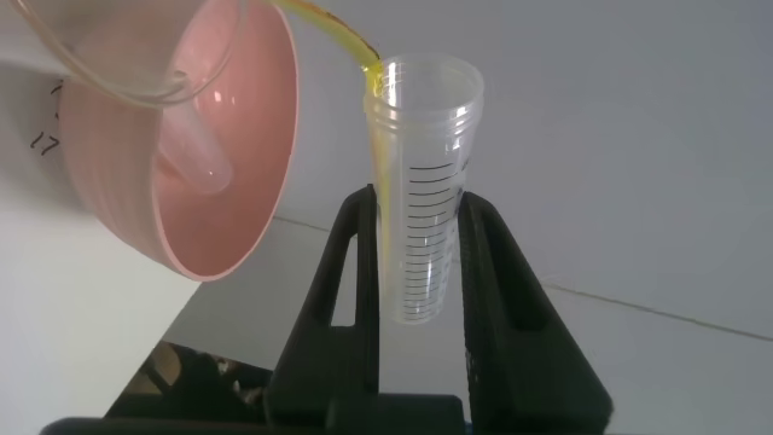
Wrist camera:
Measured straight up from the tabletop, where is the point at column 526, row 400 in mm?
193mm
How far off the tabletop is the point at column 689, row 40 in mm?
318mm
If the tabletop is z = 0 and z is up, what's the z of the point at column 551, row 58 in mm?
239mm
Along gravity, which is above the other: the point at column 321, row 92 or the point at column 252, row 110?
the point at column 321, row 92
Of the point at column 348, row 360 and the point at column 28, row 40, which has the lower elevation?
the point at column 28, row 40
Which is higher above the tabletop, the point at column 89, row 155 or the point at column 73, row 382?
the point at column 89, row 155
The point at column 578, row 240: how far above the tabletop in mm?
333mm
